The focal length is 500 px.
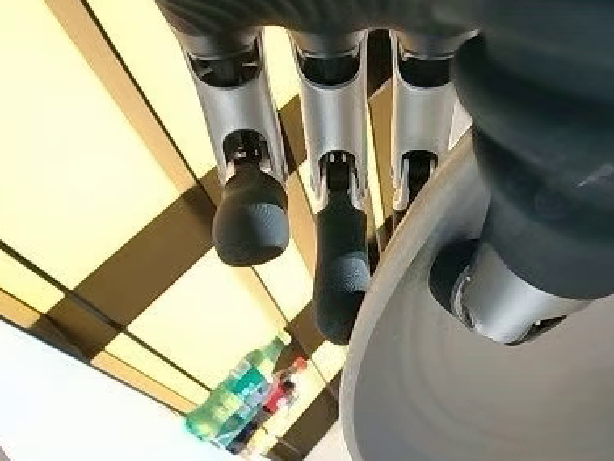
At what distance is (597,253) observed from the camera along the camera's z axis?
0.200 ft

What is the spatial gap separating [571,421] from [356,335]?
0.124m

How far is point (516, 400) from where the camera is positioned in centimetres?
16.8

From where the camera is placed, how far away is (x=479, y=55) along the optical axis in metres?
0.060

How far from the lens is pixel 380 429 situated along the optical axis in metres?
0.140

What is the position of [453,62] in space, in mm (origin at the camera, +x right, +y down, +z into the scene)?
(18, -21, 65)

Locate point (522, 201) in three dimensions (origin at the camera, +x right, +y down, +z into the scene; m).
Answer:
(0.028, -0.004, 0.063)

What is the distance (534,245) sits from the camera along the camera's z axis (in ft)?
0.217

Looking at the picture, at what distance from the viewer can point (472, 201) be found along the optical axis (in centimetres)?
9.9

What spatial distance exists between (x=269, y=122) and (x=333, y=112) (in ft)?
0.061

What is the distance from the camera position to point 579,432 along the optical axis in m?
0.181

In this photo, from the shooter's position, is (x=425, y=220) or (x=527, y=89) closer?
(x=527, y=89)

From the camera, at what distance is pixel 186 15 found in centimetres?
9.0

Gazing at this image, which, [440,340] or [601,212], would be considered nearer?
[601,212]

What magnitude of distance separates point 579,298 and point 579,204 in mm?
21

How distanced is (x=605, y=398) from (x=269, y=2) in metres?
0.180

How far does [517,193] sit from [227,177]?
0.093 metres

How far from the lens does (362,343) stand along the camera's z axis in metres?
0.110

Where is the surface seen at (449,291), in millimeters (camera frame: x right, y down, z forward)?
(31, 13, 107)

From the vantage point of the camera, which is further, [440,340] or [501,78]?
[440,340]

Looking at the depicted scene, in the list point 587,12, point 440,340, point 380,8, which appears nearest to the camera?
point 587,12

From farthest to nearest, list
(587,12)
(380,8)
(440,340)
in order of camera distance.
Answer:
(440,340), (380,8), (587,12)

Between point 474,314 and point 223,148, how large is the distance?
0.083 m
